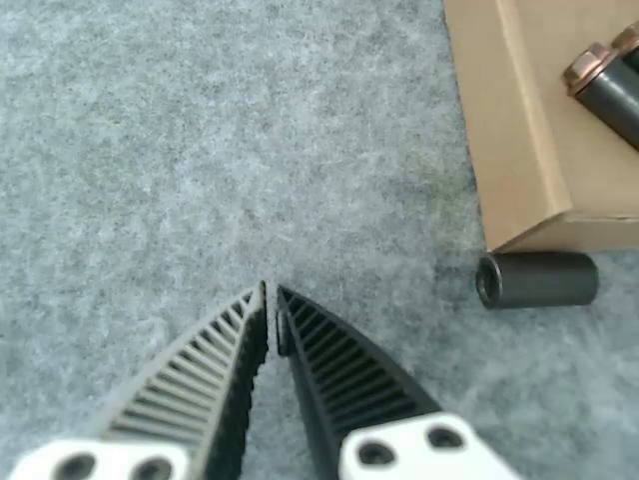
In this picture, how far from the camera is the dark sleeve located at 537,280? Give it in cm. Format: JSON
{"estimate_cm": 13.4}
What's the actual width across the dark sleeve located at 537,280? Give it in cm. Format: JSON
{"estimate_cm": 1.6}
